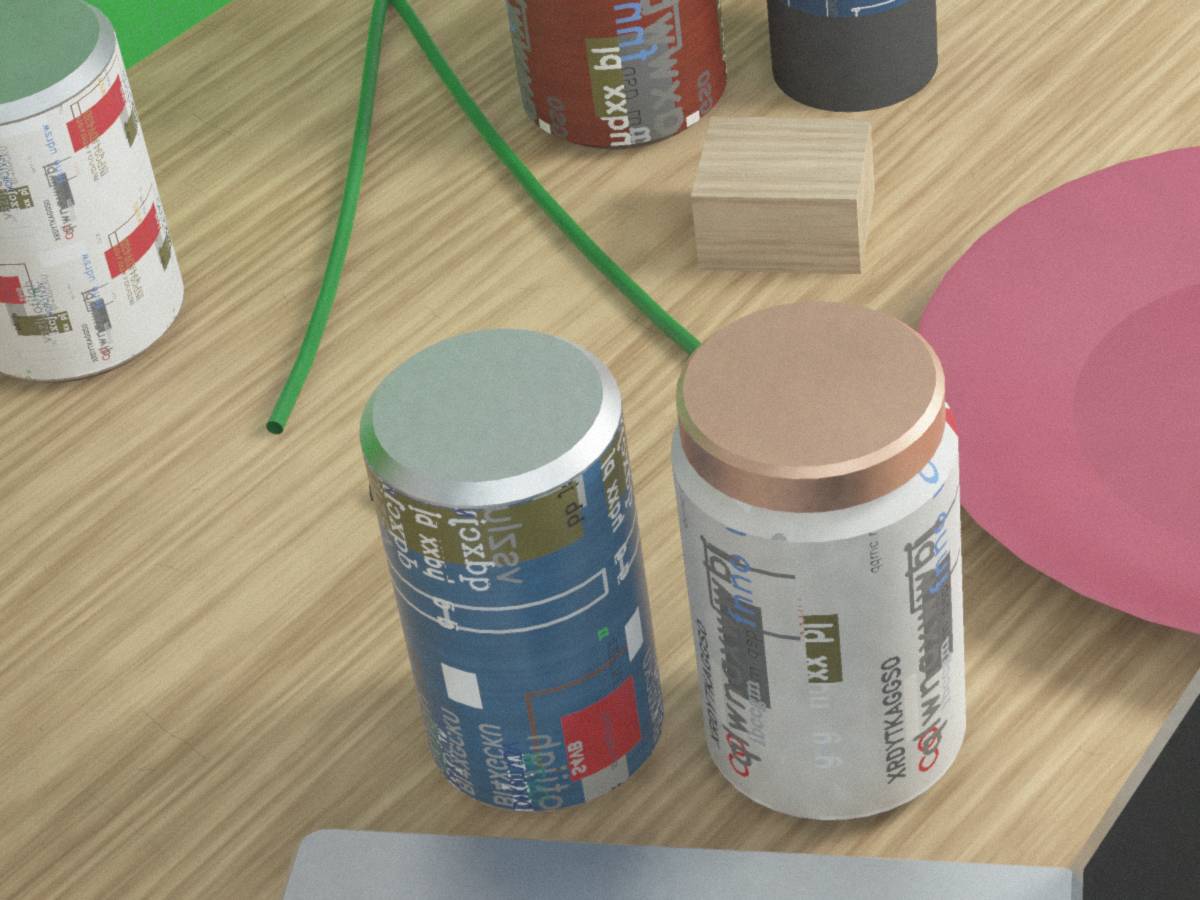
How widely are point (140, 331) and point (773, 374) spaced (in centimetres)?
30.0

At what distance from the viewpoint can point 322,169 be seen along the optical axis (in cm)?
96.4

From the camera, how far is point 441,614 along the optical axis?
26.78 inches

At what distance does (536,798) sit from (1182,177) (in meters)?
0.317

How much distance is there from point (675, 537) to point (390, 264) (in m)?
0.173

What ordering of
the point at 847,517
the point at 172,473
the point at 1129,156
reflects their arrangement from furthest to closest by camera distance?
the point at 1129,156, the point at 172,473, the point at 847,517

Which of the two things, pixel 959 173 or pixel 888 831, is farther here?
pixel 959 173

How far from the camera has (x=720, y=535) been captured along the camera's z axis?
653 mm

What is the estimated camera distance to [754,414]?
647mm

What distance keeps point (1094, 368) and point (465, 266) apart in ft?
0.713

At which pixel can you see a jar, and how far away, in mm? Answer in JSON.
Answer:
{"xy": [823, 557], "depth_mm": 644}

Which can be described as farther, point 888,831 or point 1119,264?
point 1119,264

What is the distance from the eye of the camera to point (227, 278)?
92.3cm

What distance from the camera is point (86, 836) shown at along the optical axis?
741 millimetres

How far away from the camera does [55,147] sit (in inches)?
32.63

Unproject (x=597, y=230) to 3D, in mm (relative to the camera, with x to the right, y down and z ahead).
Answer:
(-1, -75, 920)

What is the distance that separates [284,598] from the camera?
80.3cm

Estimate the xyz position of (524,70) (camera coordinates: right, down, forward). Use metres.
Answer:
(-0.027, -0.134, 0.948)
